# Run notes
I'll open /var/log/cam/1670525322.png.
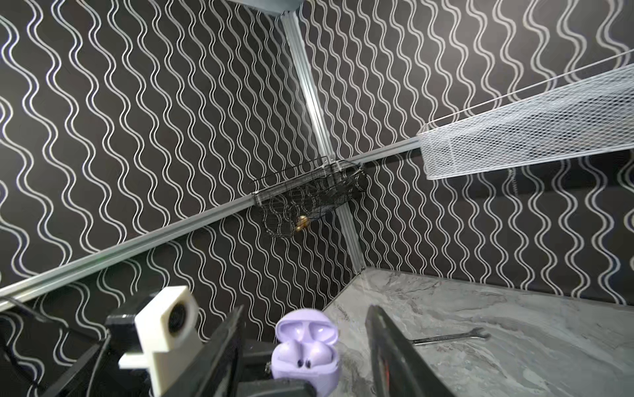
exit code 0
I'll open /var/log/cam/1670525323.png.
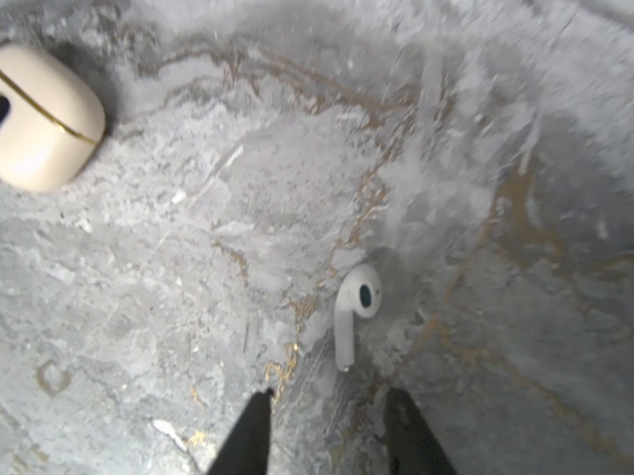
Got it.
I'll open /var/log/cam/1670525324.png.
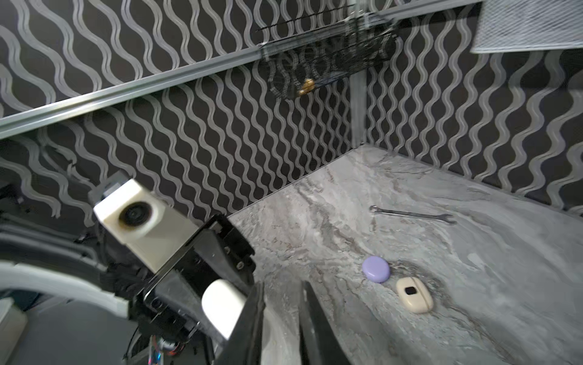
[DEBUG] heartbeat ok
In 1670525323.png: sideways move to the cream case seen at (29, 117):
106 mm to the left
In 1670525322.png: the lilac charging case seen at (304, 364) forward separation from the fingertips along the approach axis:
24 mm
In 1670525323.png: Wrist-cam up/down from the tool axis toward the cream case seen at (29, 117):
Up
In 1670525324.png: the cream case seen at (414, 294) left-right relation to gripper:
Right
